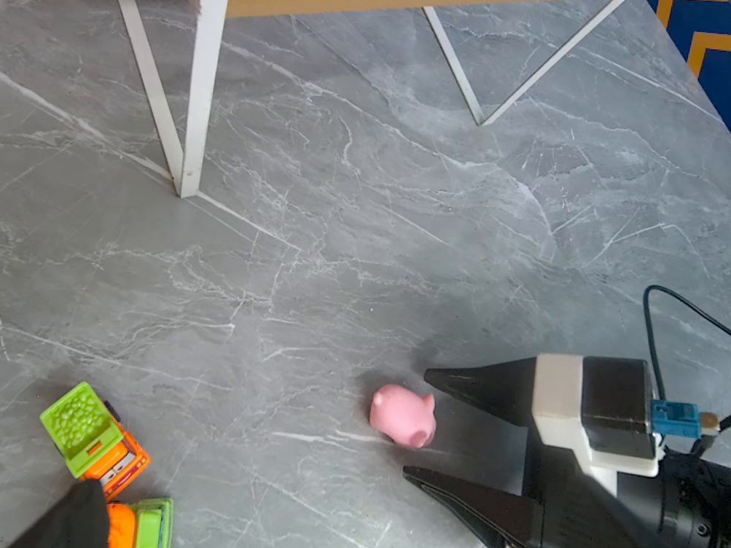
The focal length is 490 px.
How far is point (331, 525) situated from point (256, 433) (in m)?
0.07

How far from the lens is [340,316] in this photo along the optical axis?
0.35 metres

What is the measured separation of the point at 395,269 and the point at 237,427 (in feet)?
0.50

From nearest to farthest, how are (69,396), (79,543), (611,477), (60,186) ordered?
(79,543) < (69,396) < (611,477) < (60,186)

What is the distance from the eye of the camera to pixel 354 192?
0.38 m

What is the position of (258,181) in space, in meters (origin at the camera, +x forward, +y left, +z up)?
(0.350, 0.079, 0.064)

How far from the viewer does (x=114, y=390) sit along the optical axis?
27.8 cm

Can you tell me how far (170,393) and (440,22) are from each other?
15.88 inches

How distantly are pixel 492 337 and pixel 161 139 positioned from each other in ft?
0.92

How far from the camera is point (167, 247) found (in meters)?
0.31

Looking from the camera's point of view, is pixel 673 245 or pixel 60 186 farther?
pixel 673 245

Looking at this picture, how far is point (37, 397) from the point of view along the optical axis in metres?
0.26

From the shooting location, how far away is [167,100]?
1.111 feet

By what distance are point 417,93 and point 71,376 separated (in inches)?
13.39

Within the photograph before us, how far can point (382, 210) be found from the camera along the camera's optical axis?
1.267 feet

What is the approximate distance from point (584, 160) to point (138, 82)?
1.387 feet

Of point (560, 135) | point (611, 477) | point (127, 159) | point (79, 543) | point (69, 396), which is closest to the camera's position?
point (79, 543)

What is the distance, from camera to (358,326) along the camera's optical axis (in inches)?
13.78

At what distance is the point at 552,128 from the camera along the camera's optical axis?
50.1 centimetres

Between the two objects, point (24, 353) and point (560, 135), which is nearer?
point (24, 353)

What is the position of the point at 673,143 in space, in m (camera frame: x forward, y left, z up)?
(0.578, -0.356, 0.144)

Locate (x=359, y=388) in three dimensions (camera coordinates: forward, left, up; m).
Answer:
(0.337, 0.005, -0.070)

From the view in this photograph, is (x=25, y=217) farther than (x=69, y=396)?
Yes
